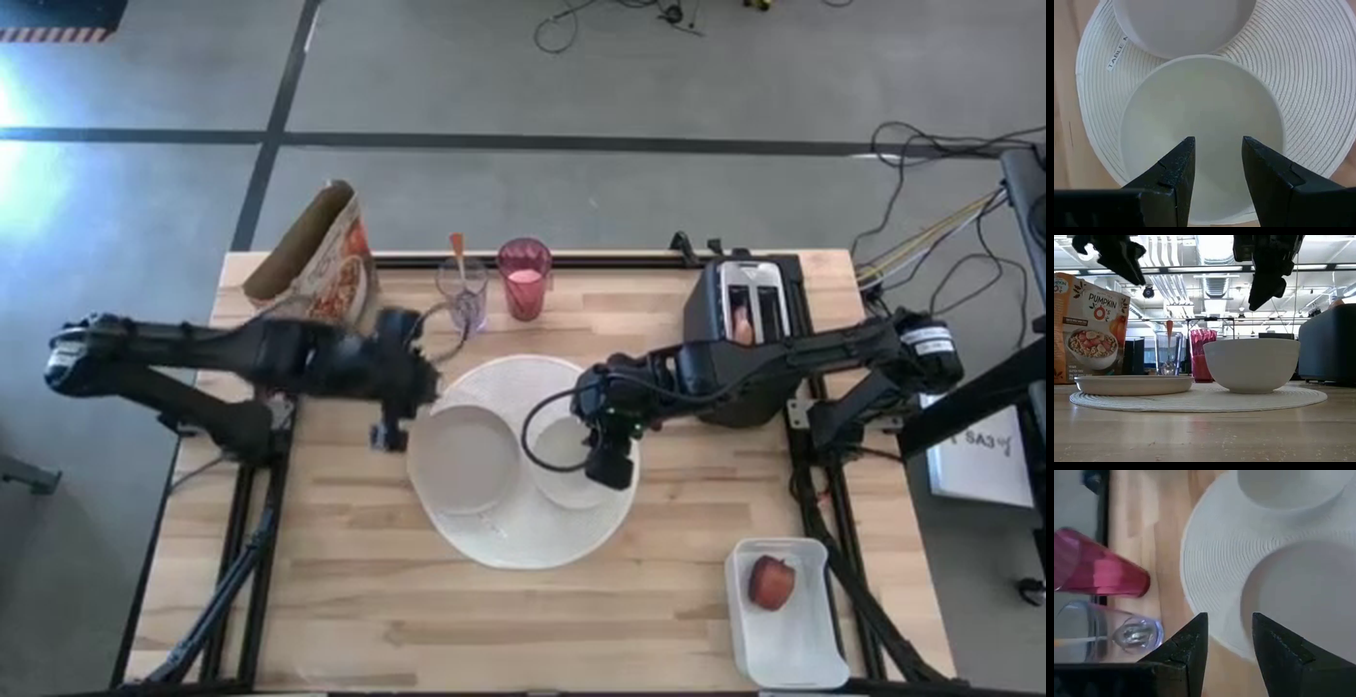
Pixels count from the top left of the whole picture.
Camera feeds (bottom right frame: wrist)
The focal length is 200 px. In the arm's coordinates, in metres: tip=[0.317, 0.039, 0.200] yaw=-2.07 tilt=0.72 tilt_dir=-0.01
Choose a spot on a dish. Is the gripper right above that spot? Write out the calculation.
Dish: at (1323, 596)
Where the gripper would land: (1274, 635)
Offset right in the picture: about 0.069 m
Offset up in the picture: about 0.050 m
Picture right, in the arm's axes = (cos(yaw), sin(yaw)) = (cos(-2.07), sin(-2.07)) = (-0.479, -0.878)
Picture up, in the arm's axes = (-sin(yaw), cos(yaw)) = (0.878, -0.479)
Move = offset right * picture right + offset up * picture up = 0.069 * (-0.479, -0.878) + 0.050 * (0.878, -0.479) = (0.011, -0.085) m
New position = tip + move = (0.317, 0.039) + (0.011, -0.085) = (0.328, -0.046) m
Length of the move = sqrt(0.011^2 + (-0.085)^2) = 0.086 m
Lined up (within 0.02 m)? 0.086 >= 0.02, so no
